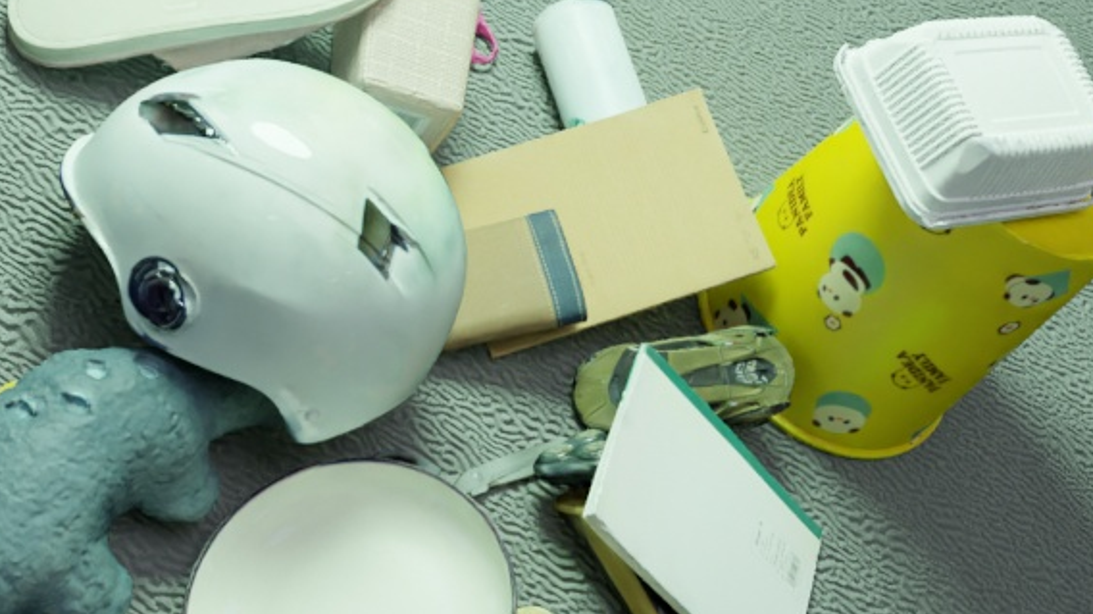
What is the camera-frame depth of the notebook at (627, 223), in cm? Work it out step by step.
Edge pixels: (446, 347), (768, 245)
Real span parallel to the image plane: about 23.9 cm
Apparent span = sqrt((768 - 446)^2 + (347 - 245)^2) = 338 px
Focal length: about 1770 px
Distance from the camera = focal length * real span / apparent span = 1770 * 23.9 / 338 = 125.2 cm
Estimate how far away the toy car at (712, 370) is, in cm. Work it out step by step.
Edge pixels: (574, 381), (795, 373)
Real span parallel to the image plane: about 15.4 cm
Apparent span = sqrt((795 - 574)^2 + (381 - 373)^2) = 221 px
Distance from the camera = focal length * real span / apparent span = 1770 * 15.4 / 221 = 123.3 cm
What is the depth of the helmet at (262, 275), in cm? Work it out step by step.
Edge pixels: (193, 67), (372, 421)
Real span parallel to the image plane: about 24.1 cm
Apparent span = sqrt((372 - 193)^2 + (421 - 67)^2) = 397 px
Distance from the camera = focal length * real span / apparent span = 1770 * 24.1 / 397 = 107.4 cm
